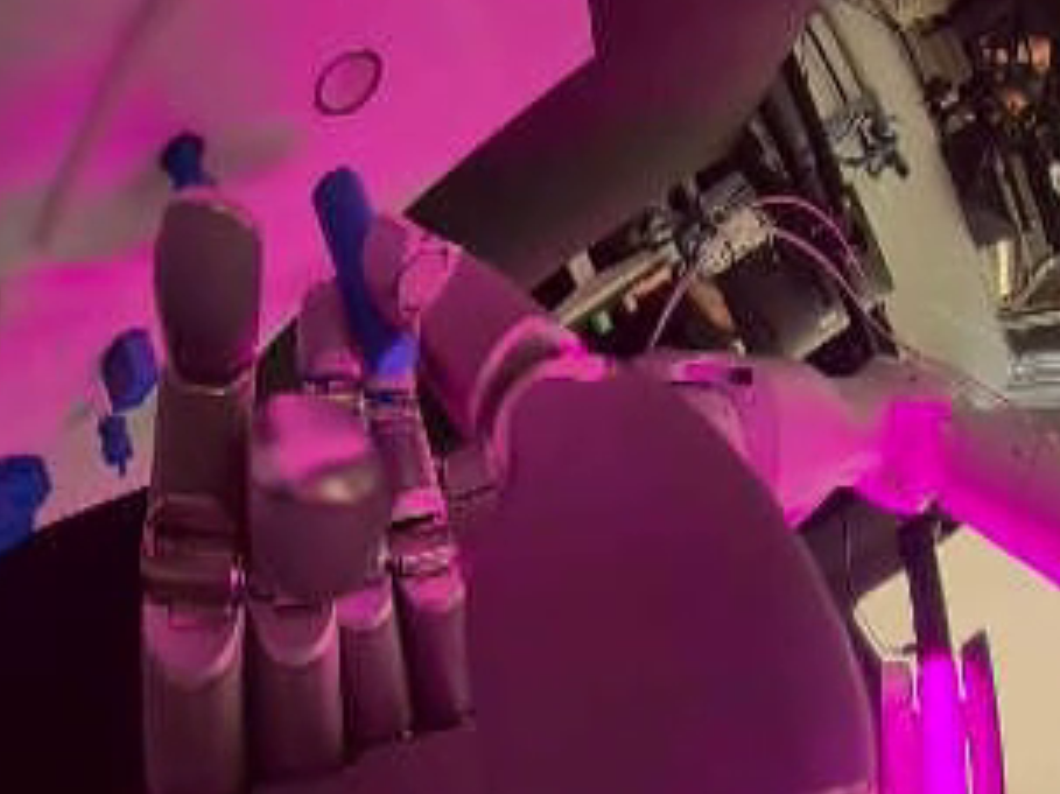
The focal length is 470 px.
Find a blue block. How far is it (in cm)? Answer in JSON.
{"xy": [127, 365], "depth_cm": 14.5}
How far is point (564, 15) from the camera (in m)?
0.160
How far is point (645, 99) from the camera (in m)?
0.278
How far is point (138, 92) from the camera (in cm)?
7.9
